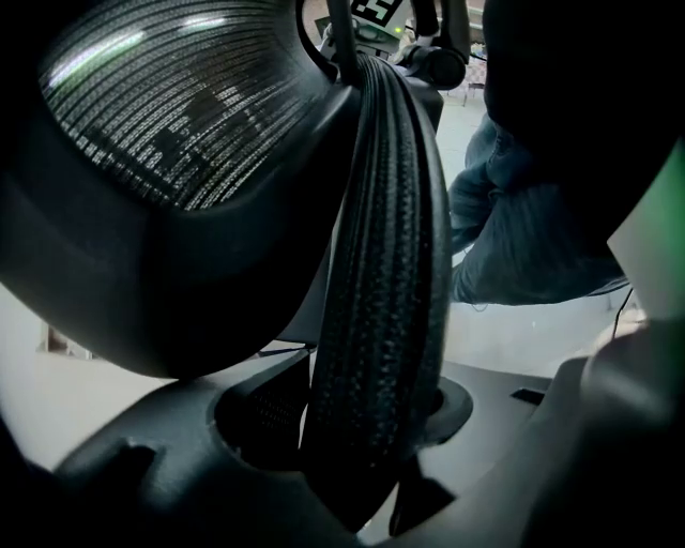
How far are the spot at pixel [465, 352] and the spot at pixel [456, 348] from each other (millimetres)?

63 millimetres

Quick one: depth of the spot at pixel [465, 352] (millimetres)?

769 millimetres

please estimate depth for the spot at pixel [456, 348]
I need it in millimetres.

792 millimetres

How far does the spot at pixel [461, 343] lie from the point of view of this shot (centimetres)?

79.4 centimetres

